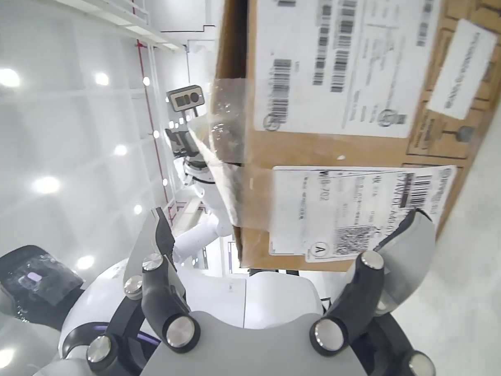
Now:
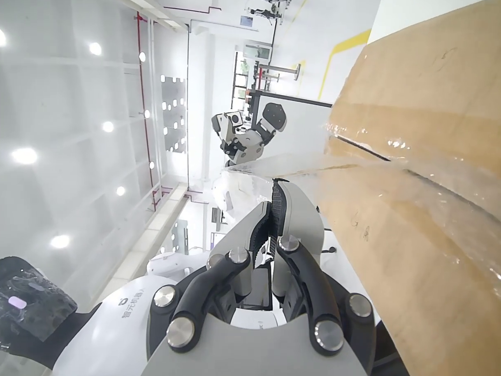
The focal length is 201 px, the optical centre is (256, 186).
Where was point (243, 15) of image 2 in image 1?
hidden
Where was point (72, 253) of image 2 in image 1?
[96, 269]
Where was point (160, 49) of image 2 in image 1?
[162, 72]
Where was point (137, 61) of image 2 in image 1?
[142, 86]
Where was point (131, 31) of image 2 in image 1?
[133, 59]
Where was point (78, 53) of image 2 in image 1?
[86, 84]
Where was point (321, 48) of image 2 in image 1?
hidden
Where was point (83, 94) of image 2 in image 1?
[95, 121]
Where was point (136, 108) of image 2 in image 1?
[145, 130]
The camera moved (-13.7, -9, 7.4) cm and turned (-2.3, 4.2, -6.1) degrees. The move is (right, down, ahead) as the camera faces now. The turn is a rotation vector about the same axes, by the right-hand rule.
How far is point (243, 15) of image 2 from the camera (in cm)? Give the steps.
In image 1: hidden, so can't triangulate
Depth: about 412.4 cm
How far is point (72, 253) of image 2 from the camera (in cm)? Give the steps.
In image 1: (96, 269)
Lens distortion: too large to triangulate
Depth: about 337.5 cm
